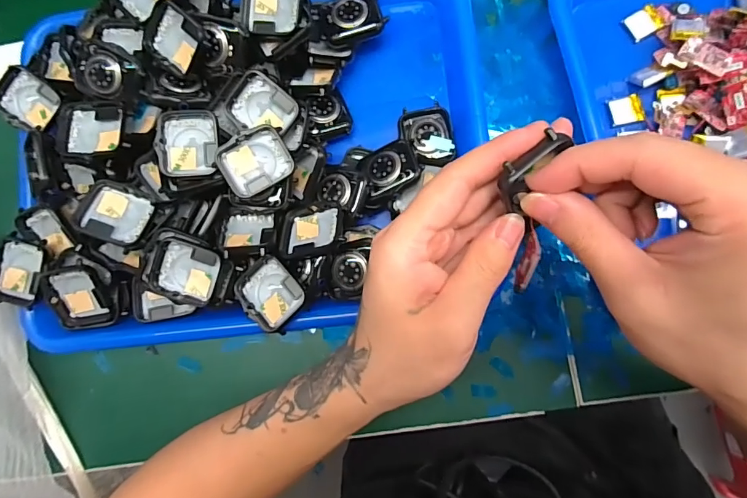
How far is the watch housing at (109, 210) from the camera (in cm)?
27.8
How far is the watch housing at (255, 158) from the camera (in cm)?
27.8
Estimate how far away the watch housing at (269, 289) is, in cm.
28.2
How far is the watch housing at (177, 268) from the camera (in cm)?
27.9
